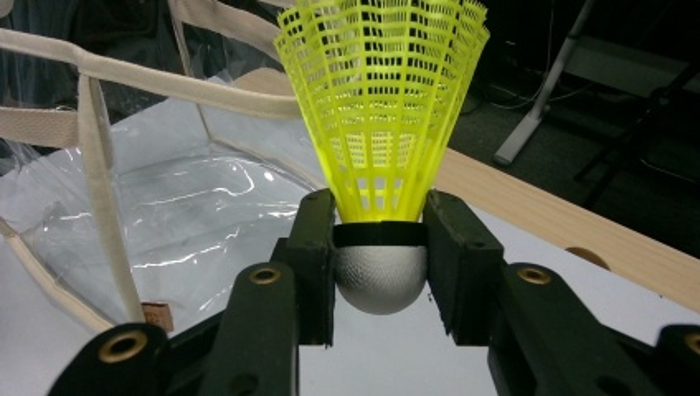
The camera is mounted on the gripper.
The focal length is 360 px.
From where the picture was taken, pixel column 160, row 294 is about 304 millimeters away.
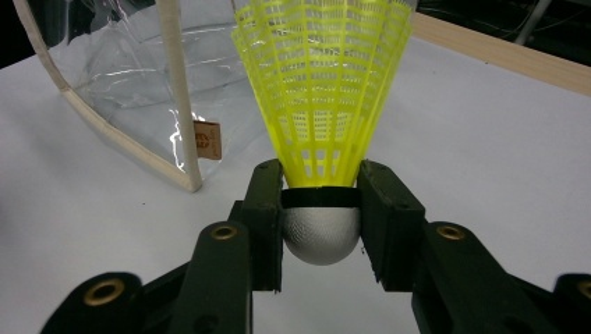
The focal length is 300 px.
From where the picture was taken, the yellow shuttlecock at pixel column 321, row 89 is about 75 millimeters away.
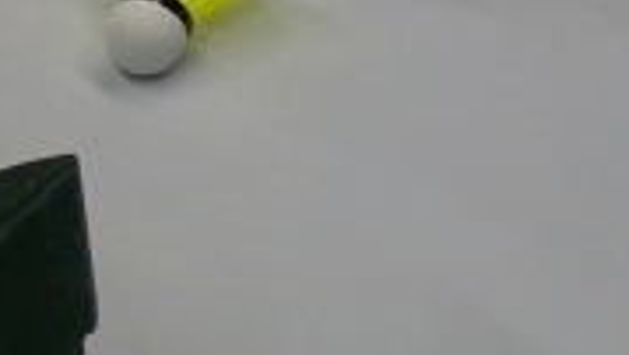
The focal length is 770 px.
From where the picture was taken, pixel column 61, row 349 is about 81 millimeters away.
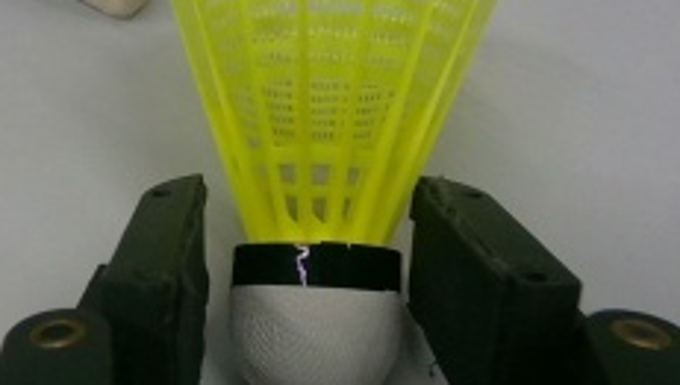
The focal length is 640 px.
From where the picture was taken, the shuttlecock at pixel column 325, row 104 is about 84 millimeters away.
